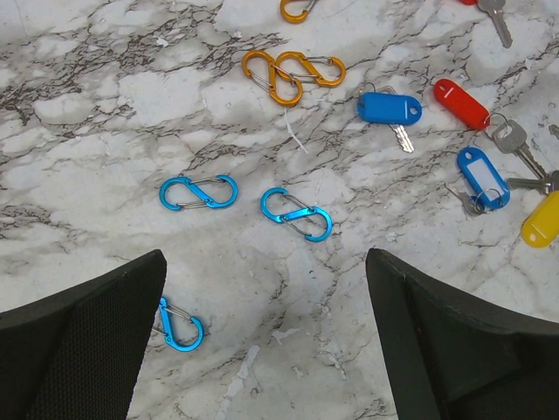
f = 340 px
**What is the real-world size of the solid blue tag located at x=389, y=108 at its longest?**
The true length of the solid blue tag located at x=389, y=108, not its pixel size, is 4.9 centimetres.

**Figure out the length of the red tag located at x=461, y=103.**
The length of the red tag located at x=461, y=103 is about 5.0 centimetres.

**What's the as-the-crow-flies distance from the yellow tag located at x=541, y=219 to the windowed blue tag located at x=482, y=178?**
Measured point to point, the yellow tag located at x=541, y=219 and the windowed blue tag located at x=482, y=178 are 5.1 centimetres apart.

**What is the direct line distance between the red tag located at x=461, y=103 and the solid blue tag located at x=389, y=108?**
The distance separating the red tag located at x=461, y=103 and the solid blue tag located at x=389, y=108 is roughly 5.4 centimetres.

